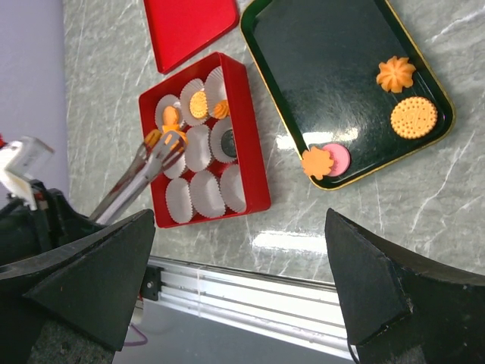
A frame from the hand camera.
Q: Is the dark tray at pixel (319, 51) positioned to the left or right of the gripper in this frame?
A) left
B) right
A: B
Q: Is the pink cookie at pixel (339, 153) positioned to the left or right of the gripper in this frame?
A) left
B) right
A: B
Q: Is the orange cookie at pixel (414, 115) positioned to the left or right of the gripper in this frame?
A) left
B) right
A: B
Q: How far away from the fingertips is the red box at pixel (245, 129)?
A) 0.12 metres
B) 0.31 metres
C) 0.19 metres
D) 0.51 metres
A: B
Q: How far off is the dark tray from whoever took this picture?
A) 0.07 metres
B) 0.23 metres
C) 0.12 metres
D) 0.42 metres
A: D
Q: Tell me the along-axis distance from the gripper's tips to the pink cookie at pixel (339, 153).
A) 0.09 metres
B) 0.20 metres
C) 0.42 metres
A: B
